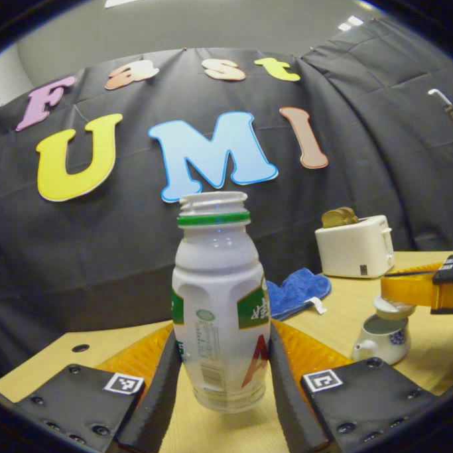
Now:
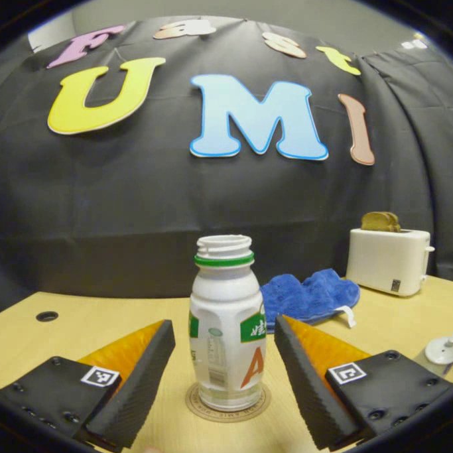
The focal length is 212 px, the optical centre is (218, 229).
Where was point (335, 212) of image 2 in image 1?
[298, 218]
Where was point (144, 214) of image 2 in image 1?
[138, 255]
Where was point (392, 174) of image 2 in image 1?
[348, 168]
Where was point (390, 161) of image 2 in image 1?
[343, 156]
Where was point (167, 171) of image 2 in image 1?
[147, 218]
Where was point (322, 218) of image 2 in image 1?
[287, 227]
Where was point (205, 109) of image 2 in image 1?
[166, 159]
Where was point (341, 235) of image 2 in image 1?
[310, 236]
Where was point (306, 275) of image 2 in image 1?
[282, 279]
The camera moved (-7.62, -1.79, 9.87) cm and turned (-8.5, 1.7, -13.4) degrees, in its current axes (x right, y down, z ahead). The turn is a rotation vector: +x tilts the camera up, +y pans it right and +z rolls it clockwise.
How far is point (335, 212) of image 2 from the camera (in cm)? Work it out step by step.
In image 1: (298, 218)
Lens distortion: too large to triangulate
Depth by eye ≈ 50.3 cm
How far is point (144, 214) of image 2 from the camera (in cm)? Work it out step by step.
In image 1: (138, 255)
Lens distortion: too large to triangulate
Depth by eye ≈ 44.2 cm
